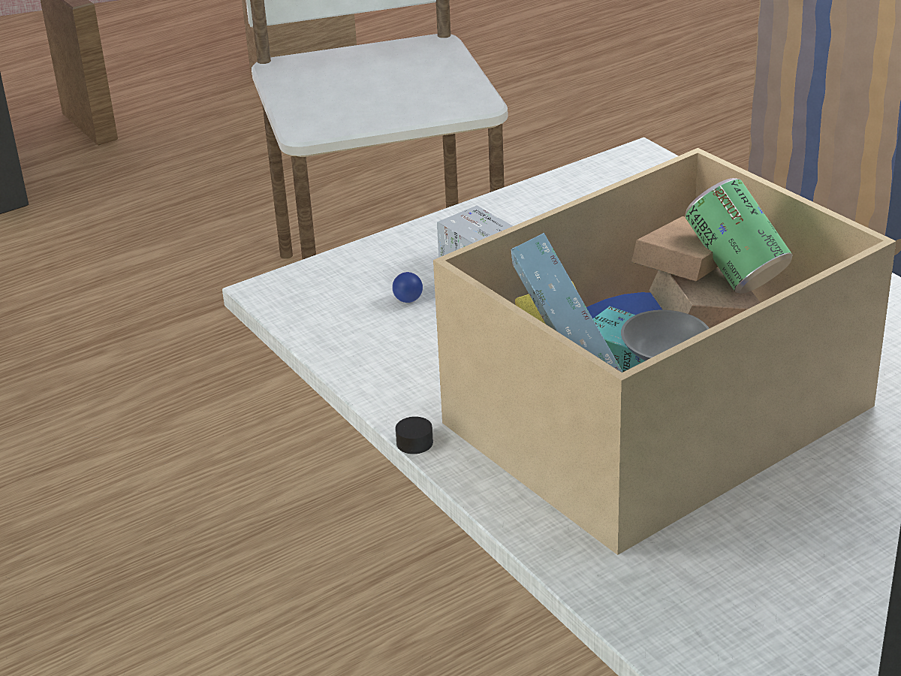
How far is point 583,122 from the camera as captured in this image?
3955 millimetres

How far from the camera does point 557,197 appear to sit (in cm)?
227.2

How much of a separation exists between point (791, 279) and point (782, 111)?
1262 millimetres

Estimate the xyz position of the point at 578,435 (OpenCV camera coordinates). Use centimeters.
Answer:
(13.0, 9.9, 160.0)

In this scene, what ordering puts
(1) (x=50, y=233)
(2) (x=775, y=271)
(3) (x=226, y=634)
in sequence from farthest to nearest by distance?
(1) (x=50, y=233) > (3) (x=226, y=634) > (2) (x=775, y=271)

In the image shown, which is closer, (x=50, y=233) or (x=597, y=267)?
(x=597, y=267)

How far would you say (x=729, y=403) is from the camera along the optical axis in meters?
1.633

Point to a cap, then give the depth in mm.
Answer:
(414, 435), 1774 mm

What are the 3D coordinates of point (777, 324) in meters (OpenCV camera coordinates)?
(0.338, -0.014, 1.626)

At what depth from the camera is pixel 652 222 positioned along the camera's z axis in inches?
74.58

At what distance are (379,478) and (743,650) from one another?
53.32 inches

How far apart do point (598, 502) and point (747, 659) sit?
224 millimetres

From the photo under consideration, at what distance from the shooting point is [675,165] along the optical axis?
1875mm

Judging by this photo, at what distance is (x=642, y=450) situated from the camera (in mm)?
1573

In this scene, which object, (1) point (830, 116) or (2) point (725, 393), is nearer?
(2) point (725, 393)

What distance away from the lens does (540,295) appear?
1648mm

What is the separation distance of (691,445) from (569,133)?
2369mm

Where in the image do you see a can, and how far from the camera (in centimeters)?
[738, 235], 170.9 centimeters

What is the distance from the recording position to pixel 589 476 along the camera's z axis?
5.289 feet
